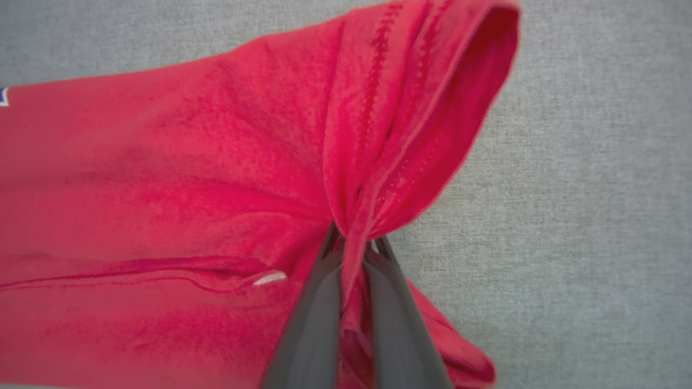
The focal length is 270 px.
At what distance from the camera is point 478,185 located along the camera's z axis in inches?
4.22

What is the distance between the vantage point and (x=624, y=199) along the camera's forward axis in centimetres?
10.3

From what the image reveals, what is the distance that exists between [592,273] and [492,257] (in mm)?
41

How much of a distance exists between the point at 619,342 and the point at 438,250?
0.274 feet

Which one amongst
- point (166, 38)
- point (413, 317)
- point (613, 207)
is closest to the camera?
point (413, 317)

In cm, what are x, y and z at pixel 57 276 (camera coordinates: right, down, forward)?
(-14.0, 4.0, 12.2)

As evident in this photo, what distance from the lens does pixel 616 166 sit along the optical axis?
10.3 centimetres

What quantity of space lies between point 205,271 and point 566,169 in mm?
160

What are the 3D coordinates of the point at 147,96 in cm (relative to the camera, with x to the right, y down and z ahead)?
(-9.1, -4.5, 12.0)

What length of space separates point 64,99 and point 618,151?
25.6cm

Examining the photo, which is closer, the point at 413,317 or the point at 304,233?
the point at 413,317

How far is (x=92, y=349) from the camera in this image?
0.374ft

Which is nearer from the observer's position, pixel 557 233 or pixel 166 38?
pixel 557 233

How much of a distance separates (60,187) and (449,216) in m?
0.183

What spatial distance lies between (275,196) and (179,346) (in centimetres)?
7.8

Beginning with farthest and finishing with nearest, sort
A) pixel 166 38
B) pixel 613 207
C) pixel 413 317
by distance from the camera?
1. pixel 166 38
2. pixel 613 207
3. pixel 413 317

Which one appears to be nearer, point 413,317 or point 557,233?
point 413,317

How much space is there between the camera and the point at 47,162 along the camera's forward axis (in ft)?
0.401

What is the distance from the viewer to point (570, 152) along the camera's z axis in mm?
105

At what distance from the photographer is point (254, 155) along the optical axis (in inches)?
4.35

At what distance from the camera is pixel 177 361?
0.110m

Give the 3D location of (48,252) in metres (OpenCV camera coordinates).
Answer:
(-0.143, 0.028, 0.121)

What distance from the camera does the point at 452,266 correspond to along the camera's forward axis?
0.351 ft
